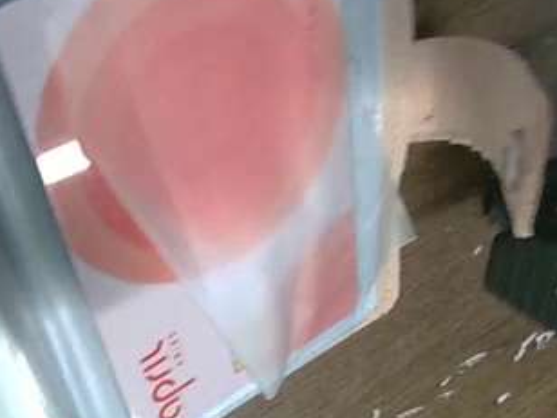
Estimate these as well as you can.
distance point column 371, row 114 to point column 116, row 87 (m):
0.052
distance point column 378, row 161 to point column 91, row 62 (m):
0.064
est. distance point column 103, row 66 to point column 552, row 295 (m):
0.109
depth at point column 552, row 295 (m):
0.156
camera range to point column 91, row 62 (m):
0.091
point column 103, row 66 observed depth (m):
0.092
point column 371, row 114 camera depth (m):
0.130
farther item, point column 378, row 161 vs point column 116, row 87:
point column 378, row 161
